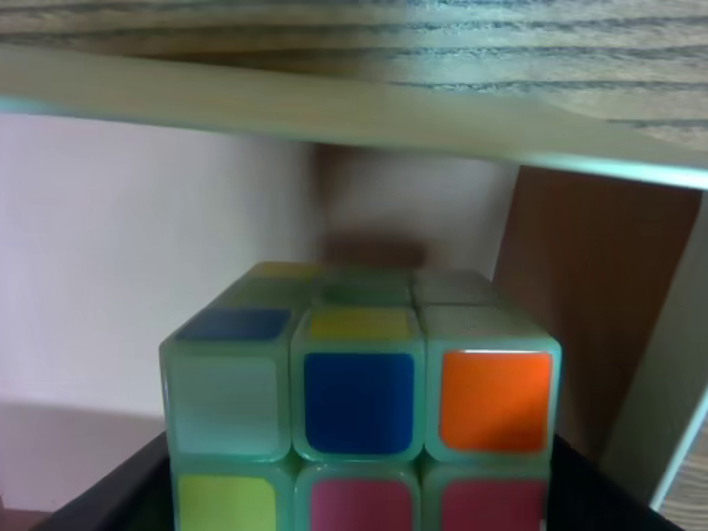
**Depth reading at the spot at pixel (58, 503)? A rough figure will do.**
About 20 cm.

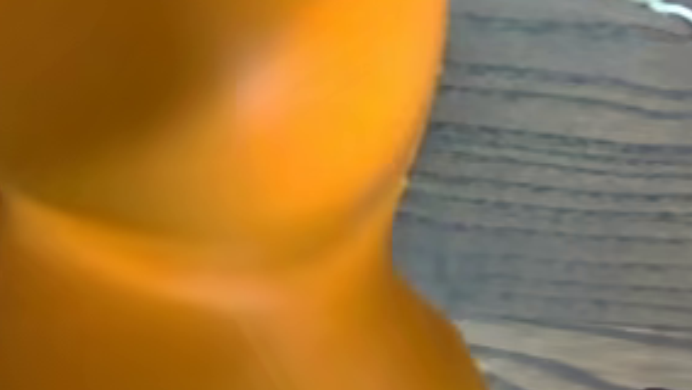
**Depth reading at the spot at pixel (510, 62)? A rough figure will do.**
About 15 cm.

